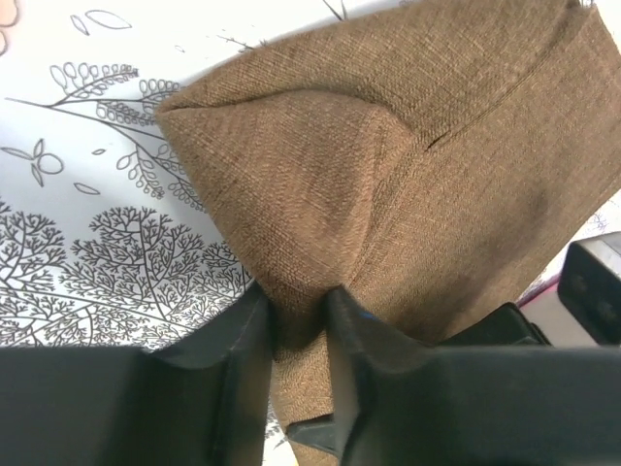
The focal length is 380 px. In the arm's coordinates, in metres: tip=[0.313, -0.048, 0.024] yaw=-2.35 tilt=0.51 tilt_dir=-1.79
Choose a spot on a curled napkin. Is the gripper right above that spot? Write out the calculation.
Curled napkin: pixel (408, 155)
Going straight down, the gripper lands at: (299, 282)
Gap right in the picture ≈ 0.044 m
Gap up in the picture ≈ 0.045 m
Picture right, in the arm's axes = (cos(yaw), sin(yaw)) = (cos(-2.35), sin(-2.35)) = (-0.703, -0.711)
Picture up, in the arm's axes = (-sin(yaw), cos(yaw)) = (0.711, -0.703)
Move = gap right · picture right + gap up · picture up = 0.044 · (-0.703, -0.711) + 0.045 · (0.711, -0.703) = (0.001, -0.063) m
New position = tip + move = (0.313, -0.048) + (0.001, -0.063) = (0.314, -0.111) m
Distance to move = √(0.001² + (-0.063)²) = 0.063 m
Lined up (within 0.02 m)? 0.063 ≥ 0.02, so no
